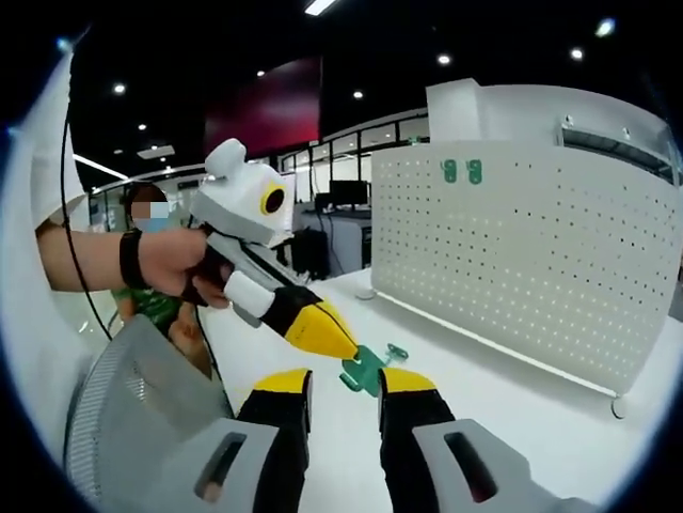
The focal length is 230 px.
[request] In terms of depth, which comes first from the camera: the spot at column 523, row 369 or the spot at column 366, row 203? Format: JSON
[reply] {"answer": "spot at column 523, row 369"}
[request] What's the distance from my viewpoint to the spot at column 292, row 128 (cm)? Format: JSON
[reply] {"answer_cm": 60}
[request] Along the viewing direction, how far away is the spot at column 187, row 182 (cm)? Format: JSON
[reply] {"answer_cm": 479}
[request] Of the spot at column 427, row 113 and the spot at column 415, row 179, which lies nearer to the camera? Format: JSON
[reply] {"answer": "spot at column 415, row 179"}
